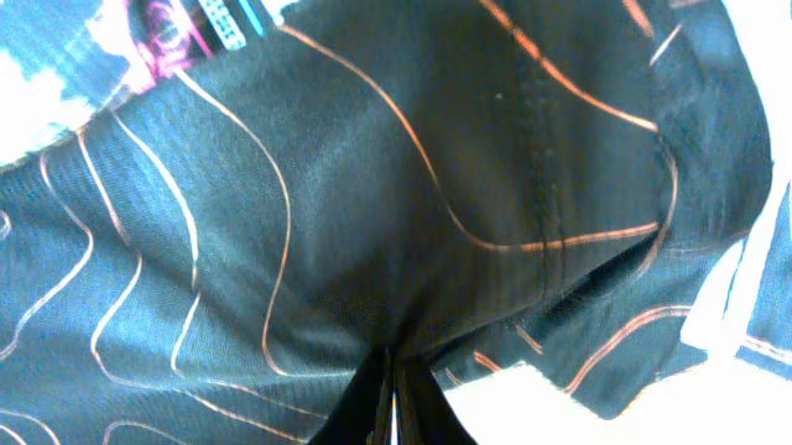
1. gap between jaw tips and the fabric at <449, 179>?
4.7 cm.
